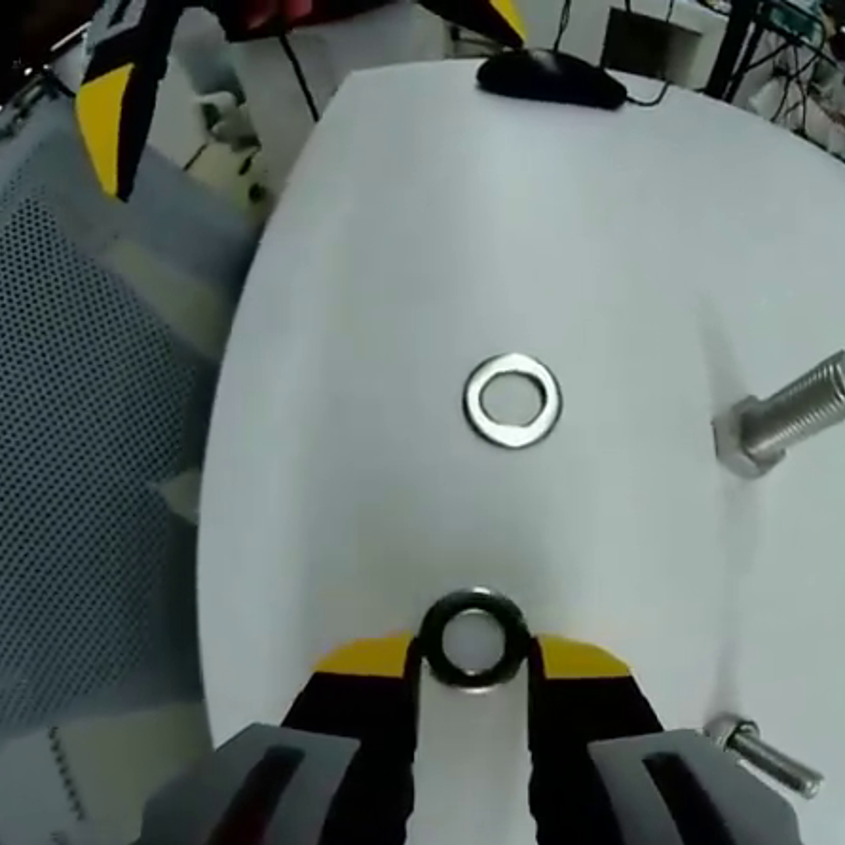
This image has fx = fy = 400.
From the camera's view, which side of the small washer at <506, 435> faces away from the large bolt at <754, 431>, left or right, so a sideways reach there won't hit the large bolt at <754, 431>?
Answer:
left
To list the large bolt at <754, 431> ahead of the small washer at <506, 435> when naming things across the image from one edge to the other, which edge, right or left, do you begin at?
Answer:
right
